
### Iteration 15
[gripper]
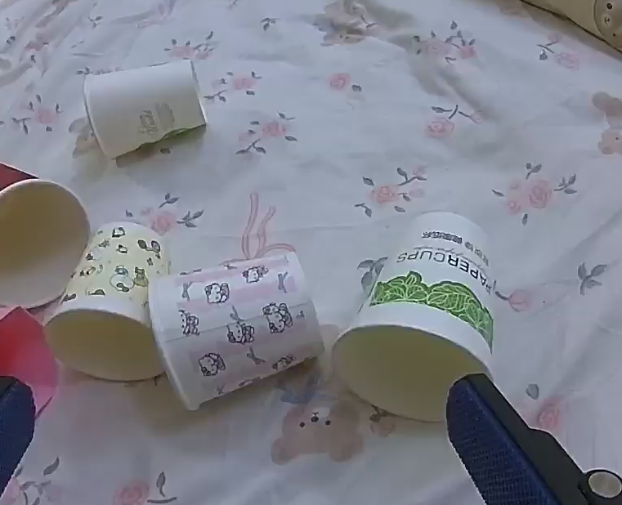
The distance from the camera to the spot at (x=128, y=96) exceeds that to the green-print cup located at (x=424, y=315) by 13.7 cm.

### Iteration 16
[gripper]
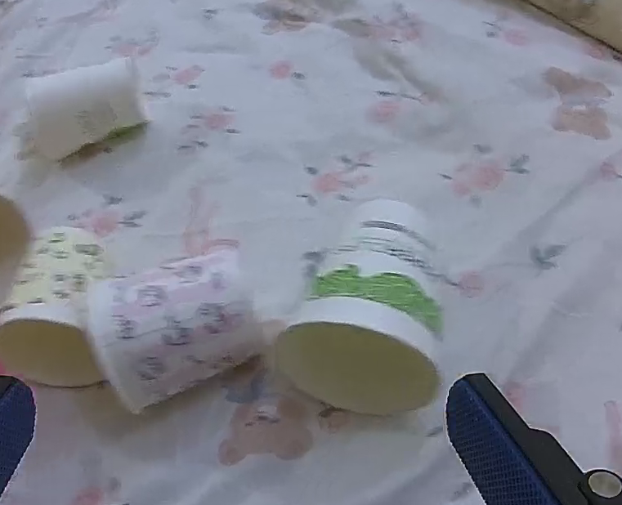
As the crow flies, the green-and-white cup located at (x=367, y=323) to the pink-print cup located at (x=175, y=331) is 8.3 cm.
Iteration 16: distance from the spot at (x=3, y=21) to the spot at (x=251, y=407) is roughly 55.6 cm

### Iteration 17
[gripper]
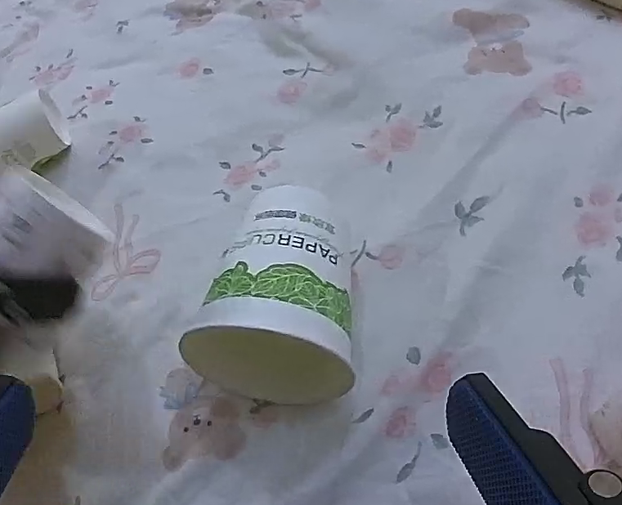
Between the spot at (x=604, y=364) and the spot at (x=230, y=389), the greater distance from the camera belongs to the spot at (x=230, y=389).
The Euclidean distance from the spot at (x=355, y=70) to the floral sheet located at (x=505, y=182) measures 12.4 cm.
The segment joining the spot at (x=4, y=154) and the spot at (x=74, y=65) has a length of 14.2 cm.

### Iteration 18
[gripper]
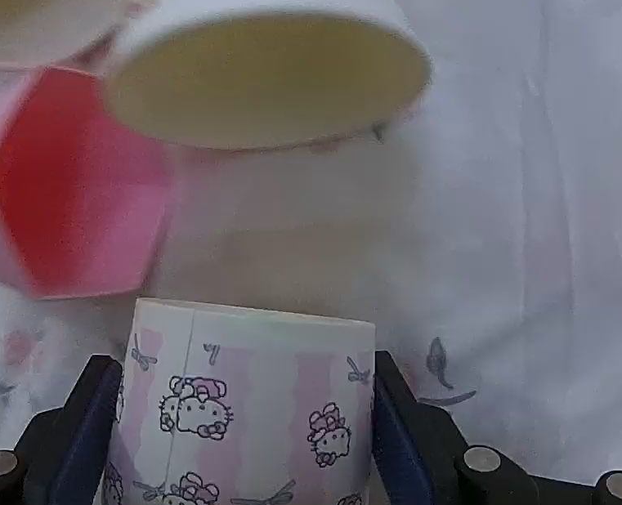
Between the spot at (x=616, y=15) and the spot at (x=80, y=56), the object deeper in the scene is the spot at (x=80, y=56).
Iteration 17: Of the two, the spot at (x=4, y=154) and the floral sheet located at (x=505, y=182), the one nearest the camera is the floral sheet located at (x=505, y=182).
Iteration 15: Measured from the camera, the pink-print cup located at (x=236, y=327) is 21.6 cm away.
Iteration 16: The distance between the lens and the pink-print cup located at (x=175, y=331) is 20.7 cm.
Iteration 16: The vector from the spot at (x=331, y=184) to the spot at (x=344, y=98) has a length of 7.7 cm.
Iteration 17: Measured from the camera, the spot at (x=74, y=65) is 40.5 cm away.
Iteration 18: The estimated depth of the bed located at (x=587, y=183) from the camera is 10.4 cm.
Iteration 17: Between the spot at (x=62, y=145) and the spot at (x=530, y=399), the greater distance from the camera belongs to the spot at (x=62, y=145).
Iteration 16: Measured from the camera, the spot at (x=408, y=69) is 34.2 cm away.
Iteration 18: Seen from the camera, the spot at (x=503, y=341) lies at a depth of 11.5 cm.
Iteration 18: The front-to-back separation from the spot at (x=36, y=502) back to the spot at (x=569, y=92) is 4.0 cm.
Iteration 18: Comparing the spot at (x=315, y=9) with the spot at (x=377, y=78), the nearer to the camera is the spot at (x=315, y=9).
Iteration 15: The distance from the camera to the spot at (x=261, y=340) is 21.9 cm.
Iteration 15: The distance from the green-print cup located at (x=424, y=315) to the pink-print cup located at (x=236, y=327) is 8.1 cm.
